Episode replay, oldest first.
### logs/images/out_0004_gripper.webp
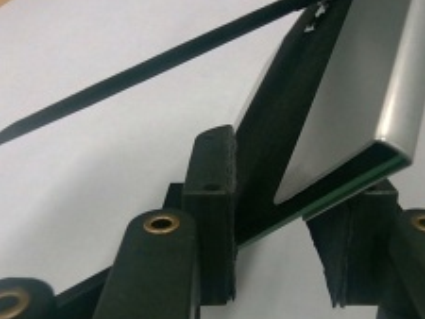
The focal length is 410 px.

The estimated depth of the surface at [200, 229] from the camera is 8 centimeters.
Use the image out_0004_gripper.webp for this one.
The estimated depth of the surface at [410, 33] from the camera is 8 centimeters.
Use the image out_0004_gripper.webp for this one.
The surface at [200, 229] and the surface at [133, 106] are 22 centimeters apart.
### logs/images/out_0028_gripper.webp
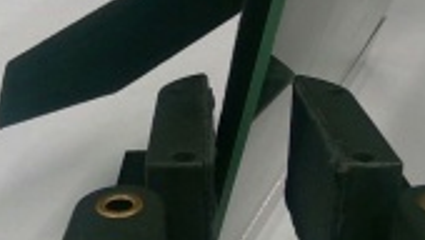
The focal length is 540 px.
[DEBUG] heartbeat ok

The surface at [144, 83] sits 25 centimeters from the camera.
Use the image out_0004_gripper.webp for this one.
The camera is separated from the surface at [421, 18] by 8 centimeters.
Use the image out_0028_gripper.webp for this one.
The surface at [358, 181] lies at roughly 8 centimeters from the camera.
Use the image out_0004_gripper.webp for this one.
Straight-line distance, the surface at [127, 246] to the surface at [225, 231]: 2 centimeters.
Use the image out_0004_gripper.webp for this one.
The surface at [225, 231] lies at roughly 8 centimeters from the camera.
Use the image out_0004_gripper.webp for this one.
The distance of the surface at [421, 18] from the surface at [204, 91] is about 22 centimeters.
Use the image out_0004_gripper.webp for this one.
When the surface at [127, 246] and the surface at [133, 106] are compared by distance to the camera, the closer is the surface at [127, 246].
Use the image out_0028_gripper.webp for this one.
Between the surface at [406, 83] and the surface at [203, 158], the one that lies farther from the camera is the surface at [406, 83].
